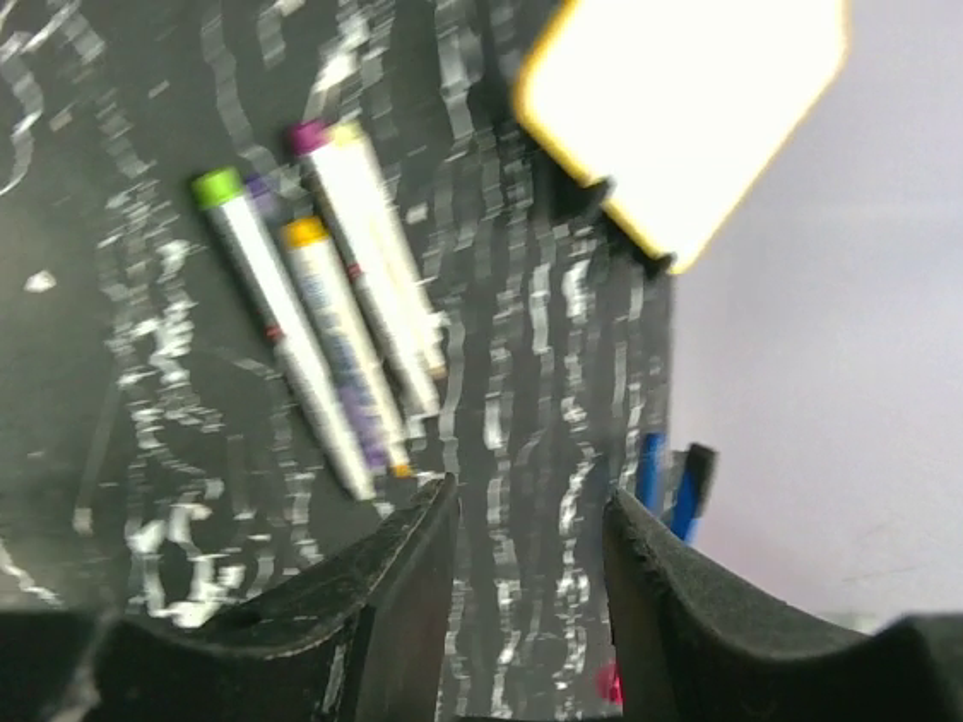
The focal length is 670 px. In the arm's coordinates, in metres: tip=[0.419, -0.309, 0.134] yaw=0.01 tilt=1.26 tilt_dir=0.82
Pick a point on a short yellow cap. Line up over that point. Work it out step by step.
Short yellow cap: at (301, 231)
Spot straight below the gripper: (183, 458)
Gap right in the image ≈ 0.039 m
Gap up in the image ≈ 0.070 m
Image right, in the arm's axes = (cos(yaw), sin(yaw)) = (cos(0.01), sin(0.01)) = (1.000, 0.010)
Image up, in the arm's axes = (-sin(yaw), cos(yaw)) = (-0.010, 1.000)
Move = gap right · image right + gap up · image up = 0.039 · (1.000, 0.010) + 0.070 · (-0.010, 1.000) = (0.038, 0.070) m
Target = tip + move = (0.419, -0.309) + (0.038, 0.070) = (0.457, -0.239) m
Distance to move = √(0.038² + 0.070²) = 0.080 m
Lined up before the move (within 0.02 m)? 0.080 ≥ 0.02, so no
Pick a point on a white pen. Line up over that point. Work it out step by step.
White pen: at (348, 136)
Spot straight below the gripper: (183, 458)
Gap right in the image ≈ 0.059 m
Gap up in the image ≈ 0.105 m
Image right, in the arm's axes = (cos(yaw), sin(yaw)) = (cos(0.01), sin(0.01)) = (1.000, 0.010)
Image up, in the arm's axes = (-sin(yaw), cos(yaw)) = (-0.010, 1.000)
Move = gap right · image right + gap up · image up = 0.059 · (1.000, 0.010) + 0.105 · (-0.010, 1.000) = (0.058, 0.106) m
Target = tip + move = (0.419, -0.309) + (0.058, 0.106) = (0.477, -0.203) m
Distance to move = √(0.058² + 0.106²) = 0.121 m
Lined up before the move (within 0.02 m)? 0.121 ≥ 0.02, so no
